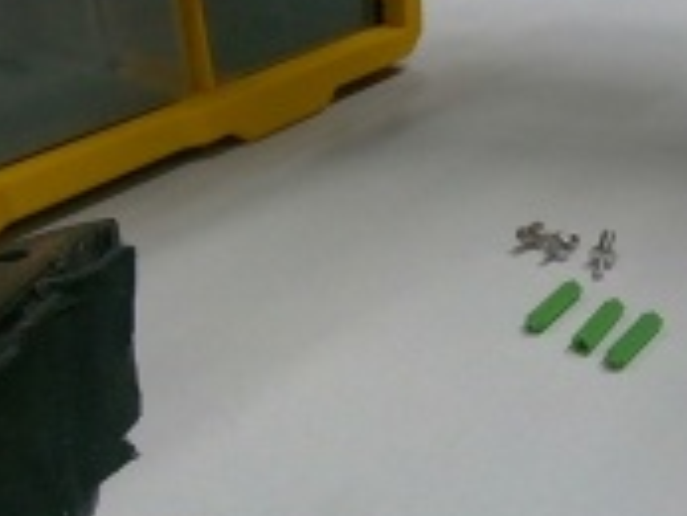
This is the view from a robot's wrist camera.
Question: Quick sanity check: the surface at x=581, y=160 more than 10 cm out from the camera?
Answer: Yep

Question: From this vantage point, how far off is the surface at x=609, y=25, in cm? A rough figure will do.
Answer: About 51 cm

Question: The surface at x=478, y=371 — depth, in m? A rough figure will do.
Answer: About 0.24 m

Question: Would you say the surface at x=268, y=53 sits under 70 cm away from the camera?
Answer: Yep

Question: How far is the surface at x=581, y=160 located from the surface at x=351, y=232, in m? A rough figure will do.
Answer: About 0.11 m

